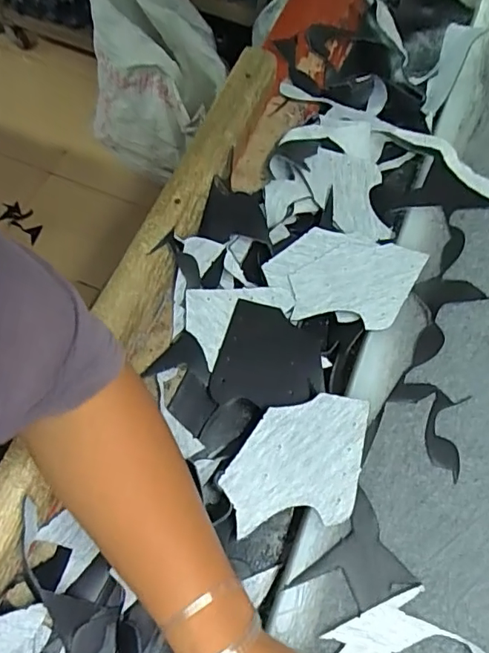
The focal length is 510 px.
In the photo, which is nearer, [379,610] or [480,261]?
[379,610]

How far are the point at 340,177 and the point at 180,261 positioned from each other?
20.7 centimetres

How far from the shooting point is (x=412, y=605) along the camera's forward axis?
0.358 meters

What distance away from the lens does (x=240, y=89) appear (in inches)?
21.99

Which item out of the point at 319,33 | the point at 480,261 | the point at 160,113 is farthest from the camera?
the point at 160,113

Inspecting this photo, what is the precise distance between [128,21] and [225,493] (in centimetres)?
124.7

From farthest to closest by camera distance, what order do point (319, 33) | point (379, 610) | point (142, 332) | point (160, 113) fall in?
point (160, 113) > point (319, 33) > point (142, 332) > point (379, 610)

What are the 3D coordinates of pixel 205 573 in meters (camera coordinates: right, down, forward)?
(-0.024, 0.152, 0.302)

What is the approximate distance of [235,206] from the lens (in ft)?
1.709

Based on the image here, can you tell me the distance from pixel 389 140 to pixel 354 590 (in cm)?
47.8

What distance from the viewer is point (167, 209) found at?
492 millimetres

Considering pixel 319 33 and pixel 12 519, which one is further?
pixel 319 33

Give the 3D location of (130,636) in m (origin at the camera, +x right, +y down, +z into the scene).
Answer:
(-0.083, 0.226, 0.354)

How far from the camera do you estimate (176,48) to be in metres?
1.458

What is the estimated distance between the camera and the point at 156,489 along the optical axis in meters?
0.307

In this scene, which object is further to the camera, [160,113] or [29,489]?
[160,113]

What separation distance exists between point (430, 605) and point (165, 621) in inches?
7.81

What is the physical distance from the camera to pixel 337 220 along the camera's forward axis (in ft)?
1.836

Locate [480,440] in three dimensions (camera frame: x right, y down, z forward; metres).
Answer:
(0.201, 0.097, 0.425)

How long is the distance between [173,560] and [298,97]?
52.6 centimetres

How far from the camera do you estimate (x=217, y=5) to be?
139.8 cm

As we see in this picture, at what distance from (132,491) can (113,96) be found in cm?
137.8

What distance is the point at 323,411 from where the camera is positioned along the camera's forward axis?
0.417 m
